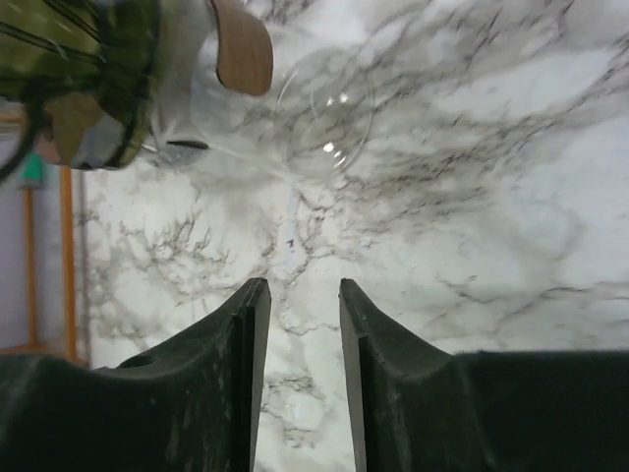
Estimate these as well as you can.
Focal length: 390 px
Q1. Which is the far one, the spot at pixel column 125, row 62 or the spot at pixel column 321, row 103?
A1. the spot at pixel column 321, row 103

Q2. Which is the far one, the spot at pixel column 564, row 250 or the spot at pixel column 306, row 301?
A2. the spot at pixel column 306, row 301

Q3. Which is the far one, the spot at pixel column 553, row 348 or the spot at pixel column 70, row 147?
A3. the spot at pixel column 553, row 348

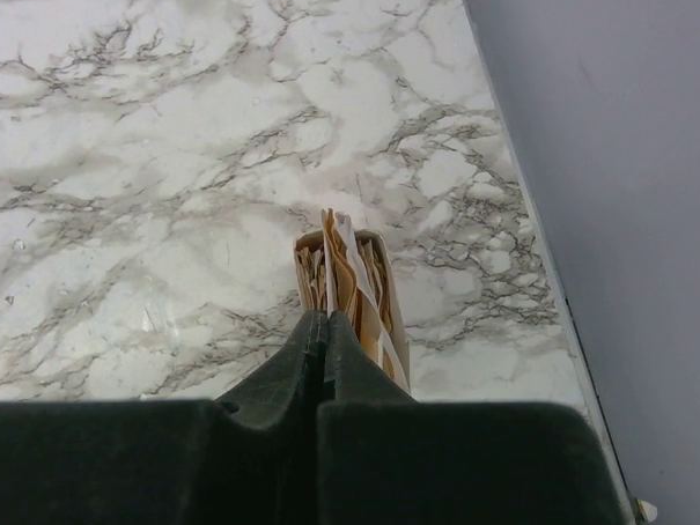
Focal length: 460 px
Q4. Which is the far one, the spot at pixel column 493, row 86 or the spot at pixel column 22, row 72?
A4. the spot at pixel column 493, row 86

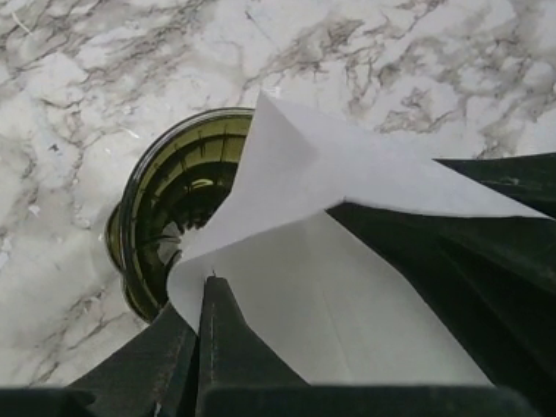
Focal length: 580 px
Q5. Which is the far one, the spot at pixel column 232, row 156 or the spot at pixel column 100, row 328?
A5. the spot at pixel column 100, row 328

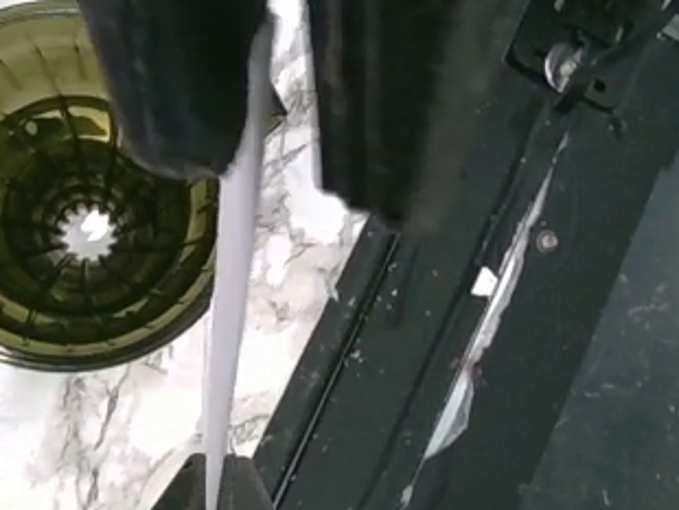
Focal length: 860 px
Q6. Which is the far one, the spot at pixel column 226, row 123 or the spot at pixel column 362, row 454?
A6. the spot at pixel column 362, row 454

